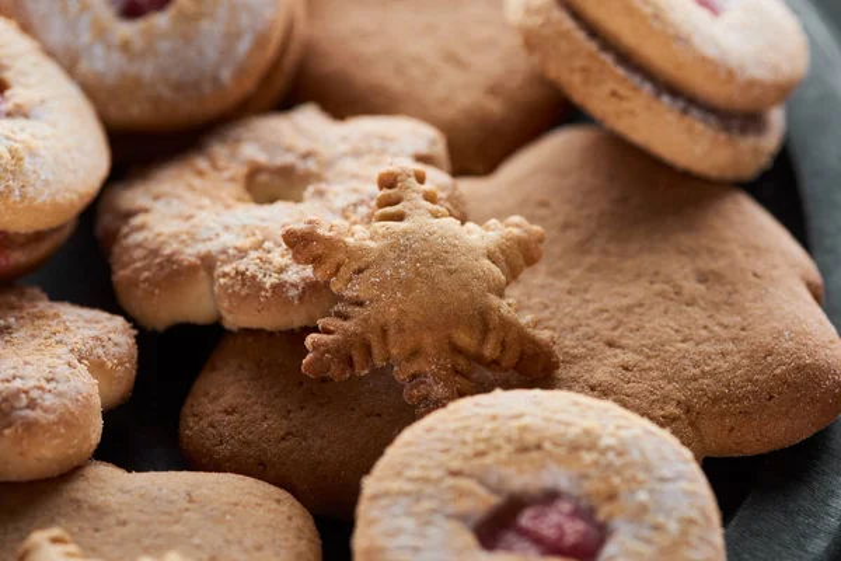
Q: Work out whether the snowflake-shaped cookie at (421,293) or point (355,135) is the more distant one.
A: point (355,135)
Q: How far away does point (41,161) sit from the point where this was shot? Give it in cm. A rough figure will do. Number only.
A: 21
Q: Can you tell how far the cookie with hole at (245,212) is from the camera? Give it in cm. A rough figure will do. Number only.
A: 22
